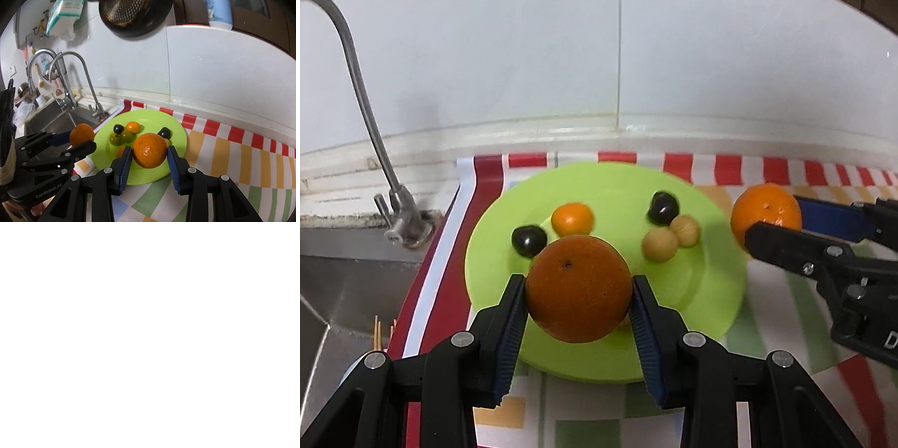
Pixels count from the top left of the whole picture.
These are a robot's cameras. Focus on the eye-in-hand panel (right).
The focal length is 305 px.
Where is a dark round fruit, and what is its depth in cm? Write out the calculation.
Position in the image: (529, 241)
Opposite edges: (516, 252), (540, 226)
Apparent size = √((540 - 516)² + (252 - 226)²) = 35 px
Physical size ≈ 2.7 cm
Distance from the camera = focal length · physical size / apparent size = 305 · 2.7 / 35 = 23.5 cm
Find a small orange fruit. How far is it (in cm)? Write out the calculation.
Position in the image: (573, 219)
Opposite edges: (551, 222), (594, 217)
Apparent size = √((594 - 551)² + (222 - 217)²) = 43 px
Physical size ≈ 3.6 cm
Distance from the camera = focal length · physical size / apparent size = 305 · 3.6 / 43 = 25.5 cm
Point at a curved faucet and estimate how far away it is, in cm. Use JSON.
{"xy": [353, 67], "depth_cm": 16.9}
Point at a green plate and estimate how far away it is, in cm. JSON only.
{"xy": [709, 289], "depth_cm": 19.8}
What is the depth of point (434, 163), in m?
0.324
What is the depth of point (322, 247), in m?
0.274
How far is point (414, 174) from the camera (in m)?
0.329
